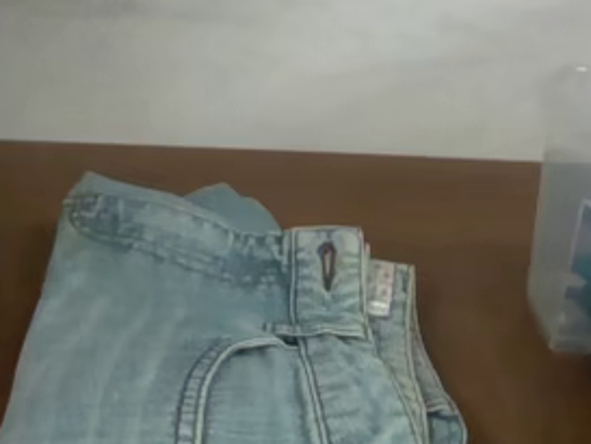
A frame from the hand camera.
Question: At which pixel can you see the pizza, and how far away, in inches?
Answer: I'd need a view that shows the pizza, and this one doesn't.

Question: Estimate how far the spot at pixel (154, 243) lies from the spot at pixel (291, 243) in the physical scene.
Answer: Taking depth into account, the spot at pixel (291, 243) and the spot at pixel (154, 243) are 3.0 inches apart.

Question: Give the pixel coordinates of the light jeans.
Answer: (224, 371)

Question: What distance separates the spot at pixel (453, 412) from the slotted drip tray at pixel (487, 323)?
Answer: This photo doesn't show any slotted drip tray.

